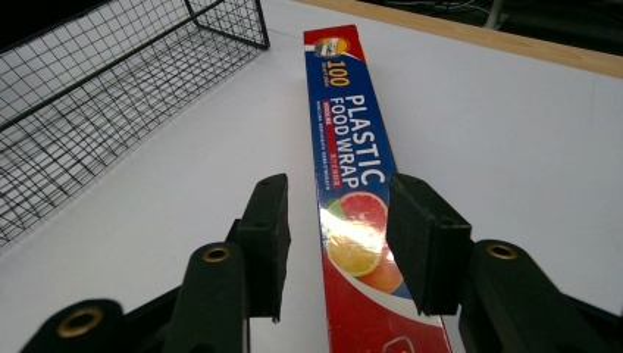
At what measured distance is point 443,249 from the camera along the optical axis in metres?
0.07

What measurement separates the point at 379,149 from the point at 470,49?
232 millimetres

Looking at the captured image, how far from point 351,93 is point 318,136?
0.167ft

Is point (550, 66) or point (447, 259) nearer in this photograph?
point (447, 259)

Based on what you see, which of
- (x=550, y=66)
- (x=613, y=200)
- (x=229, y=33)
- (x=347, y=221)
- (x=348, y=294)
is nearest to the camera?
(x=348, y=294)

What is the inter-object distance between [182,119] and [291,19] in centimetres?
21.7

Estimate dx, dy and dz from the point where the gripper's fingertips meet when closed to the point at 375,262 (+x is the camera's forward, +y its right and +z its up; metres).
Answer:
(0.049, 0.024, -0.037)

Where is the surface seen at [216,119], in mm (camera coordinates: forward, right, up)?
(328, -97, 58)

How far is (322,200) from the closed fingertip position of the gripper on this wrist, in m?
0.08

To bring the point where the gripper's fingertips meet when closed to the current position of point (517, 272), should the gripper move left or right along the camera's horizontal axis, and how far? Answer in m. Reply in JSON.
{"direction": "right", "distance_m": 0.031}

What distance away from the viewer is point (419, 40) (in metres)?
0.37

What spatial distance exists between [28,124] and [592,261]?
0.53m

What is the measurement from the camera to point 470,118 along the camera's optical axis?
0.29 m

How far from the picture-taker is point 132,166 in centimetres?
30.0

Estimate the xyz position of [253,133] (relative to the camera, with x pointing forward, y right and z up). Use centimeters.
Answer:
(31.0, -5.6, 4.2)

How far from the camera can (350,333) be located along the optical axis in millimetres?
142

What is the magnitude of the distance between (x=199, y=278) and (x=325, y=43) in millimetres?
276

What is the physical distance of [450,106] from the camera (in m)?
0.30

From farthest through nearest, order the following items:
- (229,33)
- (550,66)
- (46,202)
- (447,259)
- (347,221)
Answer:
(229,33) → (550,66) → (46,202) → (347,221) → (447,259)

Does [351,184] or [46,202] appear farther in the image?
[46,202]

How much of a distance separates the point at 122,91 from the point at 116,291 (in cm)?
25.1

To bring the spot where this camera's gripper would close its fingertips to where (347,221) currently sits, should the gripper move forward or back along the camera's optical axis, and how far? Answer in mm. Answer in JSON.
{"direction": "forward", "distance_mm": 66}

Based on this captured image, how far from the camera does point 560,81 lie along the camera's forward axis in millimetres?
306

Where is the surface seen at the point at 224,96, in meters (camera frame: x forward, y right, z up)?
(0.350, -0.095, 0.088)

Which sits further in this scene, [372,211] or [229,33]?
[229,33]

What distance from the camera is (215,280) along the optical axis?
0.197 feet

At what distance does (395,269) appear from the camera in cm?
15.8
